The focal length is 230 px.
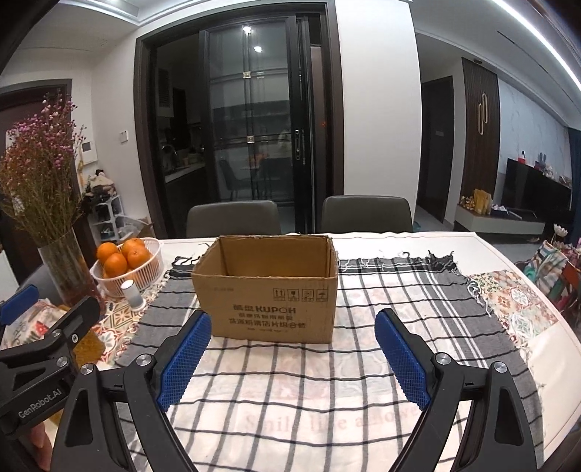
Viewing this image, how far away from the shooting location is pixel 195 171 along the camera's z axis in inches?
95.32

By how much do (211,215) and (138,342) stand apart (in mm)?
565

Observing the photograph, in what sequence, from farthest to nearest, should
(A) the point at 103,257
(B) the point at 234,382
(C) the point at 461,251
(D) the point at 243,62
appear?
(D) the point at 243,62 → (C) the point at 461,251 → (A) the point at 103,257 → (B) the point at 234,382

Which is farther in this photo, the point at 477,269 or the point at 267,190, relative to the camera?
the point at 267,190

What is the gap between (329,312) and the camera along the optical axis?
1.129ft

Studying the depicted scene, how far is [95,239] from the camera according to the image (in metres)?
1.516

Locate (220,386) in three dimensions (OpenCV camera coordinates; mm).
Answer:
(-116, 245, 303)

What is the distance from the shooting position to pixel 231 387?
0.303 metres

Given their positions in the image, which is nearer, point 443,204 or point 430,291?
point 430,291

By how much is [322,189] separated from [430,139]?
197.0 centimetres

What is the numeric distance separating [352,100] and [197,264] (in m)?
1.451

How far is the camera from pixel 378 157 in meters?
1.460

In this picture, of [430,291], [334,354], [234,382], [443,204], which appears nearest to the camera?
[234,382]

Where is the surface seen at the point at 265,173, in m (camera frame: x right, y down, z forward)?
(-0.189, -0.473, 1.673)

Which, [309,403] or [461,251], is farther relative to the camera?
[461,251]

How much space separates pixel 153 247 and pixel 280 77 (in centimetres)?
141.7

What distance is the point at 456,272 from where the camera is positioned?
1.749 ft

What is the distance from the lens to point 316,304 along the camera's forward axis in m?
0.339

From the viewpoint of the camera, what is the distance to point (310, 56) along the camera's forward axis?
127.3cm

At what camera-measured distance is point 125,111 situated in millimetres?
1293

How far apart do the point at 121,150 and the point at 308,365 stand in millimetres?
2057

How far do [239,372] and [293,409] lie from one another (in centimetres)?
11.5

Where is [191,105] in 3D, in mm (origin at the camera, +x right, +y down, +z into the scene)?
(-1507, -2027, 2854)
